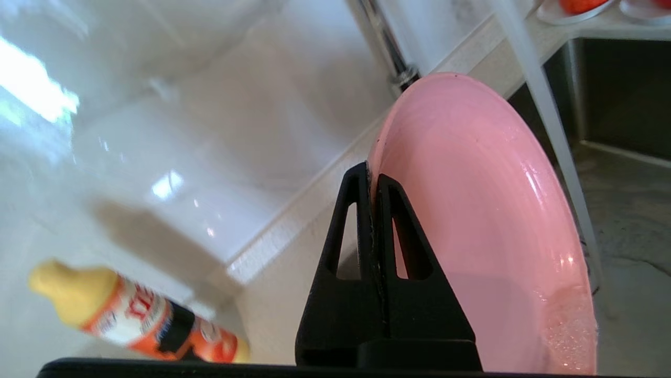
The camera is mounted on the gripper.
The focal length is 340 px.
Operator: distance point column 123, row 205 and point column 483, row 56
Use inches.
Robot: 22.5
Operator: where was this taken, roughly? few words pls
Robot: At a kitchen sink and counter
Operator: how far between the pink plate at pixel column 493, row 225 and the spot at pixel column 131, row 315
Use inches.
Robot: 12.8
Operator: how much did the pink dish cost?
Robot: Can't tell the dish's price from a photo.
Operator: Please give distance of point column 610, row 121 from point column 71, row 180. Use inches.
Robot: 30.3
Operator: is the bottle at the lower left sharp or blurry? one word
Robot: Blurry
